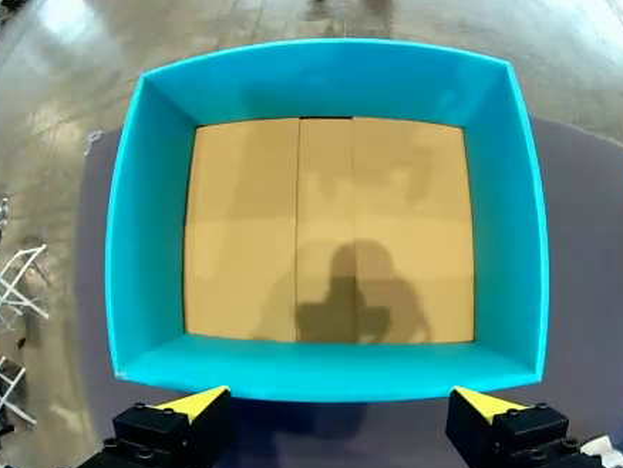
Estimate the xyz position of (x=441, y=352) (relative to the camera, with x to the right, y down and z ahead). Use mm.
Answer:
(135, 121, 275)

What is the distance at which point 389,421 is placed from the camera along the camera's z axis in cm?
30.5

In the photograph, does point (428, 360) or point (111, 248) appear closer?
point (111, 248)

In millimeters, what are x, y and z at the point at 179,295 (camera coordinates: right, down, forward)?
(-164, 70, 341)

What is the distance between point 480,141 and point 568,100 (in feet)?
4.973

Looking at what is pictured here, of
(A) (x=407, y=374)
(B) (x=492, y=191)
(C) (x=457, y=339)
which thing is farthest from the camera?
(C) (x=457, y=339)

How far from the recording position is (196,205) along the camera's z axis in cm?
36.4

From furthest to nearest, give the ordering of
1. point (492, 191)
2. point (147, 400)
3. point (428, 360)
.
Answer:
1. point (147, 400)
2. point (492, 191)
3. point (428, 360)

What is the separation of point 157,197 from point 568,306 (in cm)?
54.6

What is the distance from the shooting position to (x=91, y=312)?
36.7 cm

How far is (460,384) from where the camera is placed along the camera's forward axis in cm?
18.6

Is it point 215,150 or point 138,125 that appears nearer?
point 138,125

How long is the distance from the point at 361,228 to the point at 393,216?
3.9 centimetres

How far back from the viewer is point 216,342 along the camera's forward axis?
31.7 cm

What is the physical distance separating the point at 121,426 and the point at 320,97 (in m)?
0.340

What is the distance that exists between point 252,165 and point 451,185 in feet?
0.800

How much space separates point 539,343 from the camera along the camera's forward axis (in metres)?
0.178

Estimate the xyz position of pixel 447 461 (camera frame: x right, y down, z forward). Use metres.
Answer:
(0.178, 0.300, 0.286)

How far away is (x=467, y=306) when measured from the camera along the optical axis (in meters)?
0.314

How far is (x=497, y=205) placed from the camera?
267 millimetres

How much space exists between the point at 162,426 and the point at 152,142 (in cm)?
29.9

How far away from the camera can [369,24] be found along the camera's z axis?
1.157 m

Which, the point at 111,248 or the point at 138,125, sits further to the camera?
the point at 138,125
